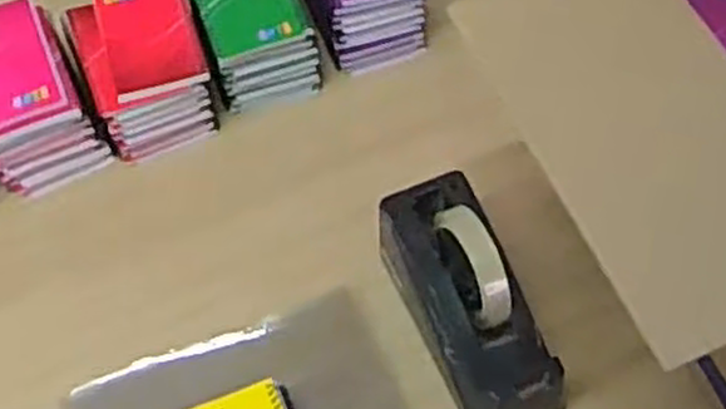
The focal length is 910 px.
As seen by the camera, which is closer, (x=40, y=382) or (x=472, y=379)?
(x=472, y=379)

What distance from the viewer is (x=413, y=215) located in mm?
779

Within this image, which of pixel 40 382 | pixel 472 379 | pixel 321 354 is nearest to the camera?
pixel 472 379

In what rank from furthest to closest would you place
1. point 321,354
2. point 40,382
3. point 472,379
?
point 40,382, point 321,354, point 472,379

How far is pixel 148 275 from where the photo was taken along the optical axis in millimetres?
944

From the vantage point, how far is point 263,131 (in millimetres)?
960

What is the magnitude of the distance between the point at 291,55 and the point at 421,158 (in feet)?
0.547

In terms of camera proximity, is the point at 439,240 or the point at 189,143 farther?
the point at 189,143

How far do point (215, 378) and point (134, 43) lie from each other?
0.339m

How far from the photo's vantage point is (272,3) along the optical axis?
3.117ft

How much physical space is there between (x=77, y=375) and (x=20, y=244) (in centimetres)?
14.0

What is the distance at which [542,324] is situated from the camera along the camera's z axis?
0.866 m

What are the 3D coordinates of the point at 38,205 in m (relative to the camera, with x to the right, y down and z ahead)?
(-0.317, 0.001, 0.919)

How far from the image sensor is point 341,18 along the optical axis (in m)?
0.935

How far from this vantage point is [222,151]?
954 millimetres

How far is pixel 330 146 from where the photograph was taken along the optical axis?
0.956 m

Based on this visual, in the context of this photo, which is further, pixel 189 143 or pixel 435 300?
pixel 189 143

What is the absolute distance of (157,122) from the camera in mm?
917

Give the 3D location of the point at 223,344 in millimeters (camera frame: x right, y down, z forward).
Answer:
(-123, 125, 819)

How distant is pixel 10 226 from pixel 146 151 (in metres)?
0.148

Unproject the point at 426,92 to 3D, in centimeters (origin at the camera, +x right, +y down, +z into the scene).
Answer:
(6.8, -11.7, 96.2)

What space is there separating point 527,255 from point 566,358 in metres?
0.107

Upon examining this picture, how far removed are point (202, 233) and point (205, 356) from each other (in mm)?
177
